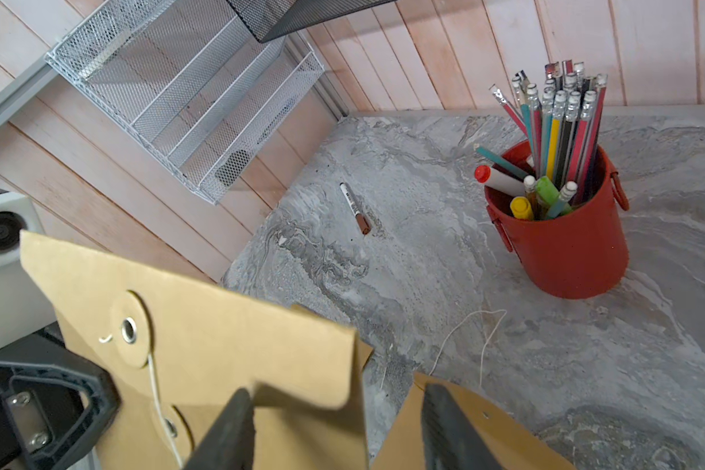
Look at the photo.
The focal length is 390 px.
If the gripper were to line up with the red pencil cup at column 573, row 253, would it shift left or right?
right
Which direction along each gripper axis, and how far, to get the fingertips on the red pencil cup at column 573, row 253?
right by 19.3 centimeters, down by 10.2 centimeters, forward by 20.8 centimeters
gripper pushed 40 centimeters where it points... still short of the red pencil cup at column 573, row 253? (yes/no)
no
